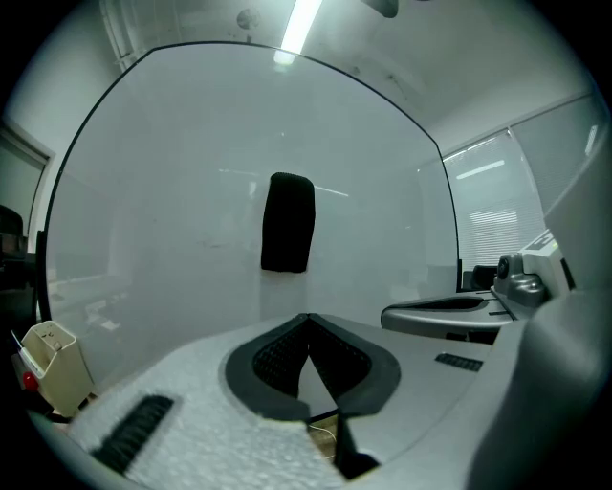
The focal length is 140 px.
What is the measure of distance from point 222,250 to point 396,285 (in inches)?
11.12

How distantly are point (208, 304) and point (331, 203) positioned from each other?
0.645ft

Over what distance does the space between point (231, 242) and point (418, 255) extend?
35.6 cm

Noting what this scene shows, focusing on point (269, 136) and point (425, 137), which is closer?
point (269, 136)

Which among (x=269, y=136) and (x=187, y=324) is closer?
(x=187, y=324)

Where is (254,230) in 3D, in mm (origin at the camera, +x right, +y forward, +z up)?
(-58, 157, 16)

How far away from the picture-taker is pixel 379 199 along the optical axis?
0.774 feet

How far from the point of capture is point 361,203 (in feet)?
0.716

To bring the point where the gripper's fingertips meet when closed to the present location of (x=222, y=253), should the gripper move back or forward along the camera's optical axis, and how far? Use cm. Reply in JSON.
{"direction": "forward", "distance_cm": 3.2}

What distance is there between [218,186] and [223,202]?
0.88 inches

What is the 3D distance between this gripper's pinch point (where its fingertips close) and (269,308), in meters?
0.071

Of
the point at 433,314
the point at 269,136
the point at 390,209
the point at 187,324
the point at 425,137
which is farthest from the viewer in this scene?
the point at 425,137

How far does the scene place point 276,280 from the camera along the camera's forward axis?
0.529 ft

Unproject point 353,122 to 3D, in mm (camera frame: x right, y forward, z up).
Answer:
(96, 237, 250)

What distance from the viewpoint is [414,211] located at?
0.283 m

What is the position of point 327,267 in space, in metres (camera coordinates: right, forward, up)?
(0.027, 0.182, -0.029)

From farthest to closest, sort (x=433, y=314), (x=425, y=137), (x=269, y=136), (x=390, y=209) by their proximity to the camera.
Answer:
(x=425, y=137)
(x=390, y=209)
(x=269, y=136)
(x=433, y=314)

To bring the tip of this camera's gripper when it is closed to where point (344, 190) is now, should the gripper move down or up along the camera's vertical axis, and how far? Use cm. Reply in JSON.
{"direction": "up", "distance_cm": 13.5}

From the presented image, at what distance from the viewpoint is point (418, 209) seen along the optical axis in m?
0.292

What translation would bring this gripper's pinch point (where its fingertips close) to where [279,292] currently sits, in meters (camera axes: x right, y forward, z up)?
(-0.039, 0.051, -0.002)

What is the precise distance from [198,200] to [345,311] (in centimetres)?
23.8

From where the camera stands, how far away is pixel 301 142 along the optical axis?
19.0 cm

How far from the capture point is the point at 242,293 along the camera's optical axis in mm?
146

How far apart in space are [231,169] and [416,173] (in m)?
0.431

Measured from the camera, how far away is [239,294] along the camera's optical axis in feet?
0.475

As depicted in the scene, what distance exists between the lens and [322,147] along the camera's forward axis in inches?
7.91
